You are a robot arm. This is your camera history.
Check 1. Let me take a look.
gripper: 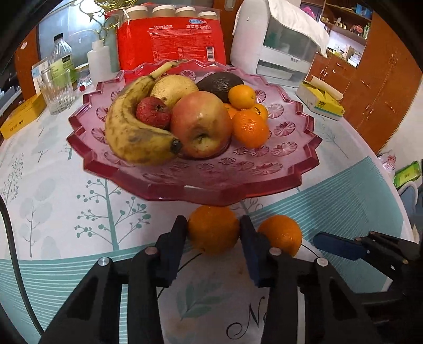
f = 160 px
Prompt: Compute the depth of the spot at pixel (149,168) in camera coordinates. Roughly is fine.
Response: around 101 mm

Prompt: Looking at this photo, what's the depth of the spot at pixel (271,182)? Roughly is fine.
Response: around 92 mm

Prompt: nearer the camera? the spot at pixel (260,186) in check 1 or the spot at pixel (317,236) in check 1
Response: the spot at pixel (260,186) in check 1

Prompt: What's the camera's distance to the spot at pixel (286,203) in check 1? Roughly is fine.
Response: around 168 mm

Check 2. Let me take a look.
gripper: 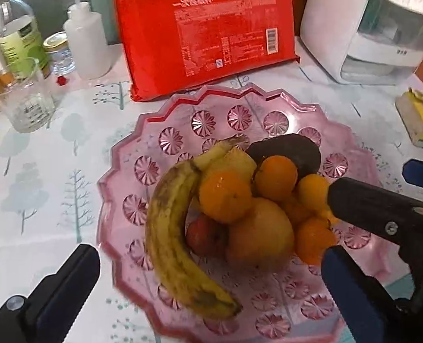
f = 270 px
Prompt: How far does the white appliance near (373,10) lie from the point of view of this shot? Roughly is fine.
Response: around 286 mm

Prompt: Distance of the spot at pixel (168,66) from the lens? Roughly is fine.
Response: around 321 mm

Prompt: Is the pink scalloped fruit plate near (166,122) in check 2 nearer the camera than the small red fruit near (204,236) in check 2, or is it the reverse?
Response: the small red fruit

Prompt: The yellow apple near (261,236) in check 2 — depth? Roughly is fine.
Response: around 202 mm

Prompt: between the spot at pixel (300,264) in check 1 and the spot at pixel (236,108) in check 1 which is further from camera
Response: the spot at pixel (236,108) in check 1

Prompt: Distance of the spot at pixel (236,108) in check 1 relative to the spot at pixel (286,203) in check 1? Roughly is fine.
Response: around 129 mm

